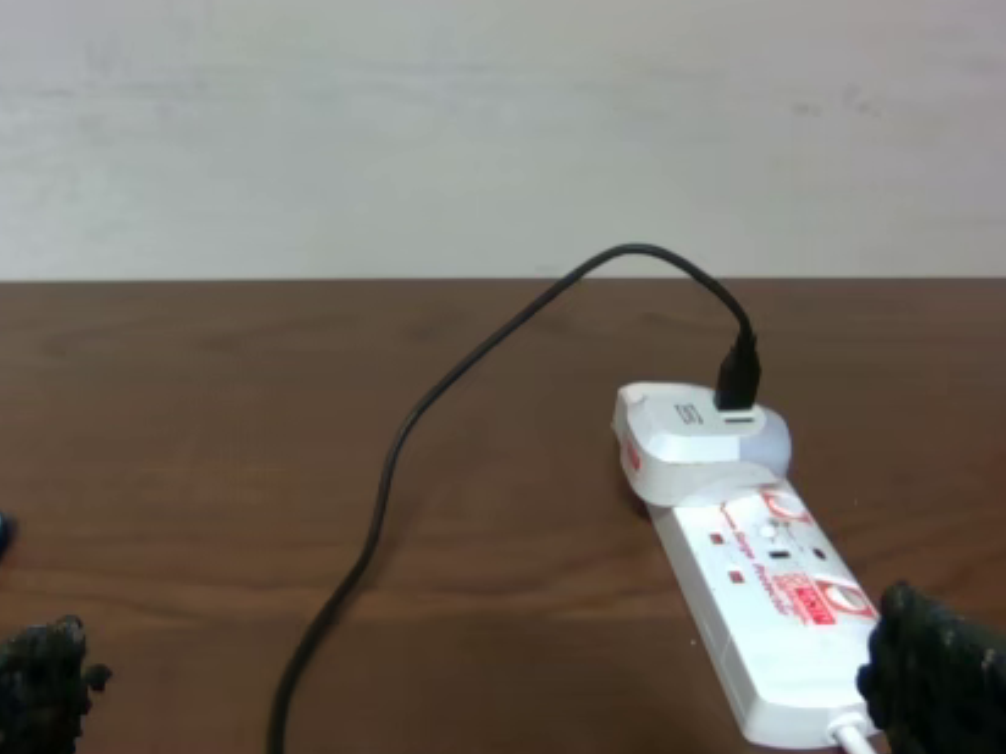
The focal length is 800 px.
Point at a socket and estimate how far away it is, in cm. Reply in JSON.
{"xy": [765, 569], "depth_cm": 30.6}
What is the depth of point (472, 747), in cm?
26.8
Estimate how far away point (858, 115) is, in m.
0.553
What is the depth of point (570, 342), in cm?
52.3
